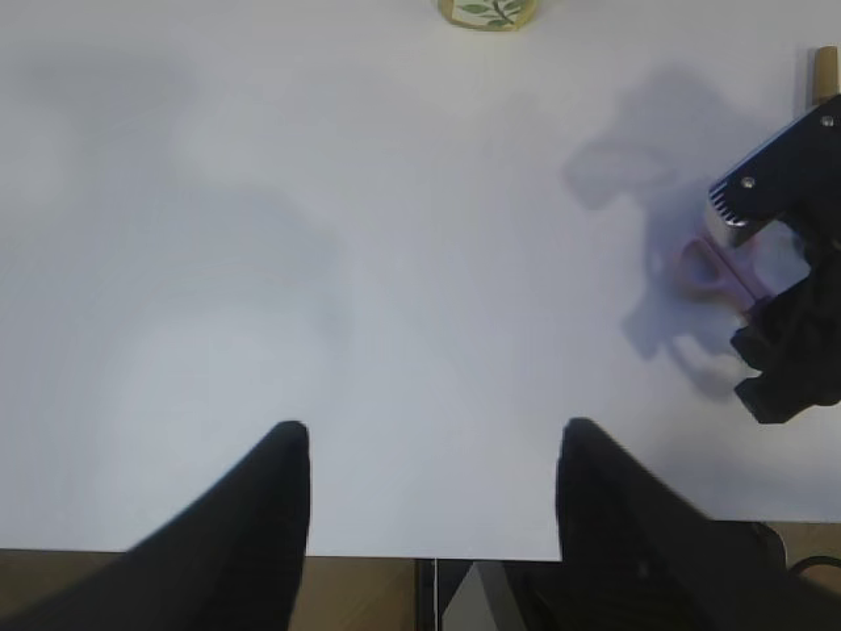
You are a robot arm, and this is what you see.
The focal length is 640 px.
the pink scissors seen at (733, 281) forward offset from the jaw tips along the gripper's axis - 26.0 centimetres
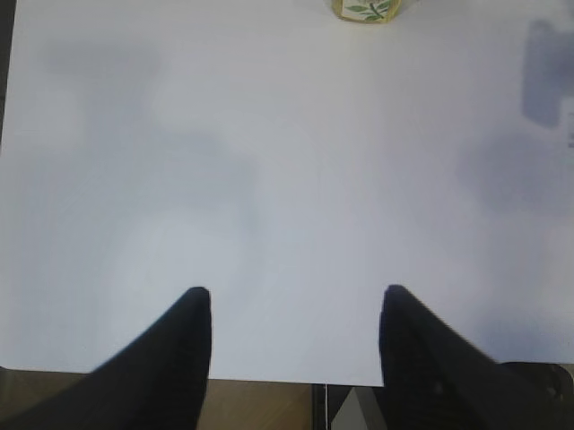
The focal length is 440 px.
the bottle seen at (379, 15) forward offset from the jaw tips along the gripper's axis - 31.3 centimetres
